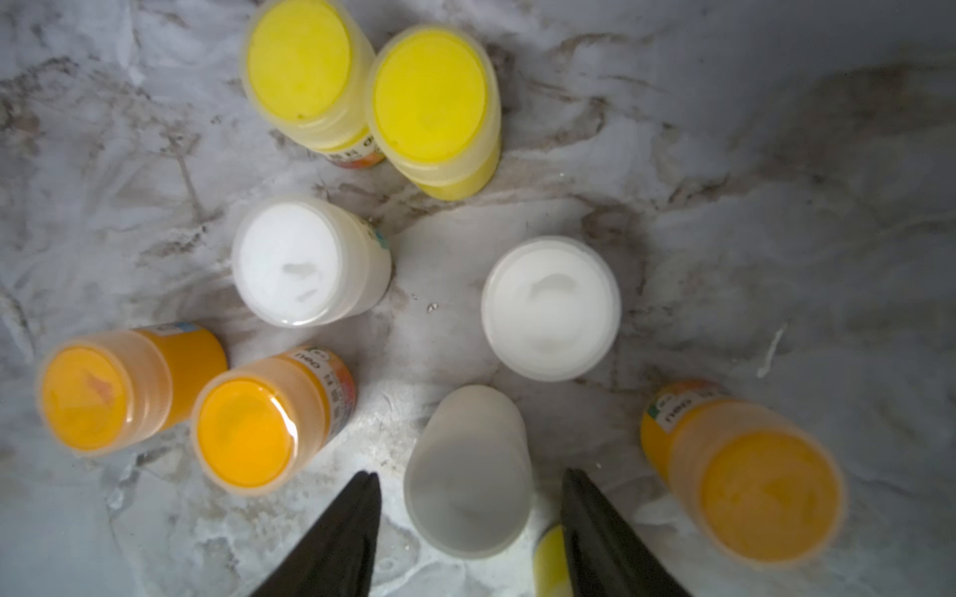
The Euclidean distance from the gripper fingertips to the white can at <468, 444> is 1.7 cm.
